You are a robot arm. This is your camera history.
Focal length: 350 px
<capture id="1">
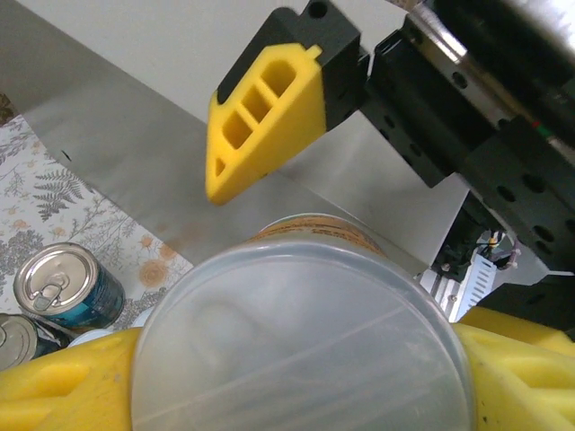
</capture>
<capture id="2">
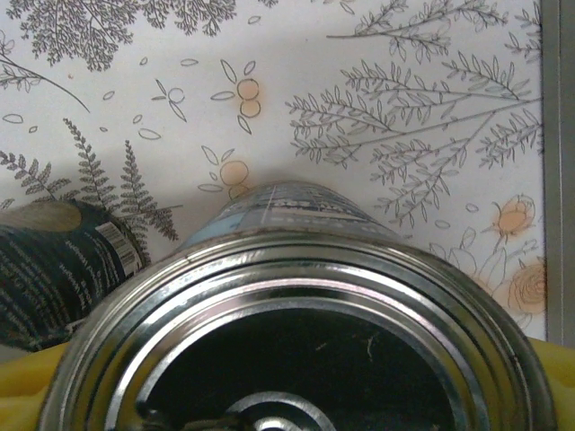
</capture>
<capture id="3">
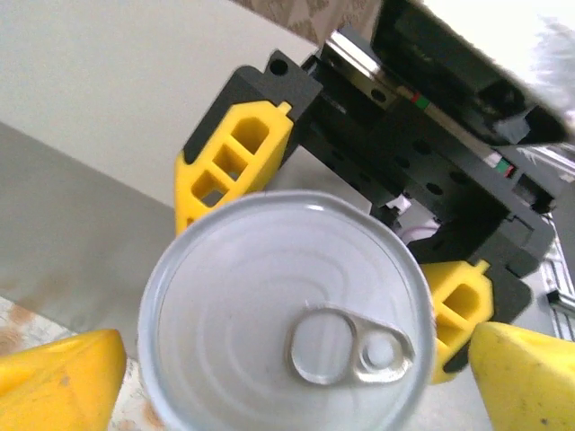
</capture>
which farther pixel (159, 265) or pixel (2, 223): Pixel (2, 223).
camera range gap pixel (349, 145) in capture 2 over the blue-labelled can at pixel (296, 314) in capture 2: 9.6 cm.
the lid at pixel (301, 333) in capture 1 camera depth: 7.1 cm.
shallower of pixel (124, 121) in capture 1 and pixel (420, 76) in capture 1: Pixel (420, 76) in capture 1.
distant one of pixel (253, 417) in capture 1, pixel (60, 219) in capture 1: Pixel (60, 219) in capture 1.
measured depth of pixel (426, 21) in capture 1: 10.4 cm.
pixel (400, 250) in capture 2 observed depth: 6.1 cm.
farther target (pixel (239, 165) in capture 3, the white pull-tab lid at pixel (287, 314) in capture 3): Pixel (239, 165) in capture 3.
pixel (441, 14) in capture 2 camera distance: 14.9 cm.
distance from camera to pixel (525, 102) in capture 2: 15.6 cm.
